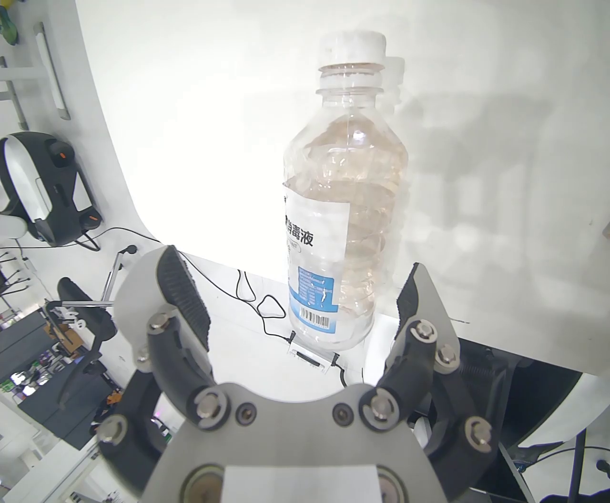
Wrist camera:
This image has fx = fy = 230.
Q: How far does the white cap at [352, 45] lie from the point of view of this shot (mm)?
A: Estimated at 79mm.
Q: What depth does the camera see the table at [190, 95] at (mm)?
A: About 177mm.
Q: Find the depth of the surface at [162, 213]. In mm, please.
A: The depth is 266mm.
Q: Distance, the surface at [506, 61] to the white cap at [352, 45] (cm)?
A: It comes to 8.5cm.
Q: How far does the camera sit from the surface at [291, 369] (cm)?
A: Looks like 145.6cm.
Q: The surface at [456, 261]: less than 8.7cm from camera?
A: No
